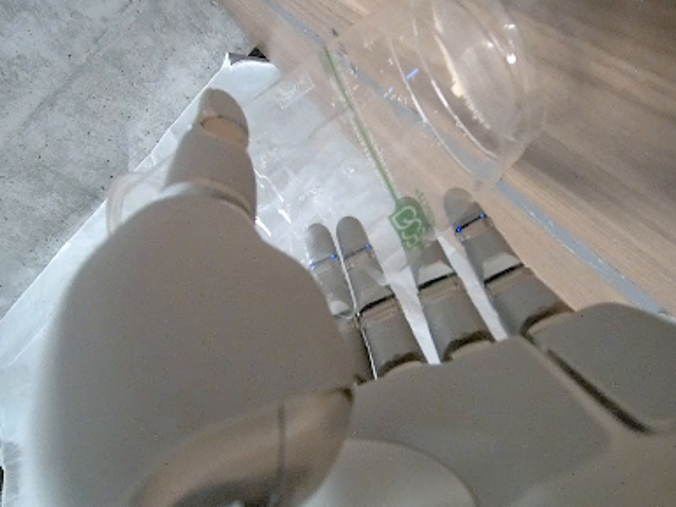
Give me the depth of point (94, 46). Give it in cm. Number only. 78.9
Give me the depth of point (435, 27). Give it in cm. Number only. 12.2
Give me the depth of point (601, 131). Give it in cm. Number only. 13.4
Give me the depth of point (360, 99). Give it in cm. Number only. 12.2
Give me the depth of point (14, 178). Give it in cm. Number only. 85.0
